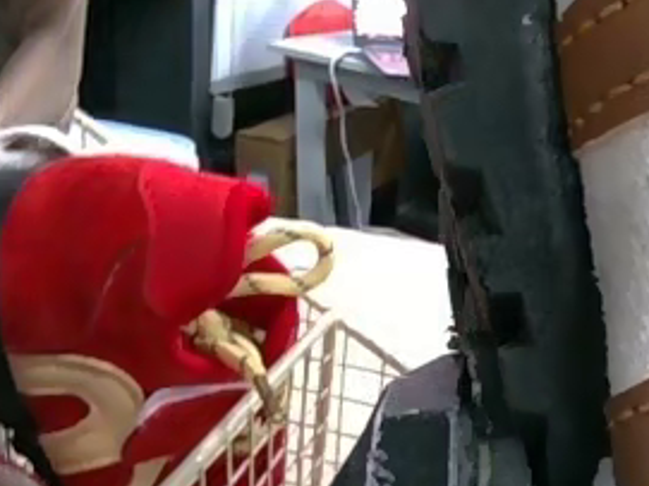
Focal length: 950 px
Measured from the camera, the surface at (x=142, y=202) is 8.8 inches away.
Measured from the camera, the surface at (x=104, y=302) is 8.8 inches away.
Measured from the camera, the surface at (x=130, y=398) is 9.1 inches away.
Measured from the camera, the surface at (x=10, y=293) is 8.9 inches away.
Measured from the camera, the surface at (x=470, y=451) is 2.7 inches away.
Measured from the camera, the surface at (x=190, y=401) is 9.2 inches away.
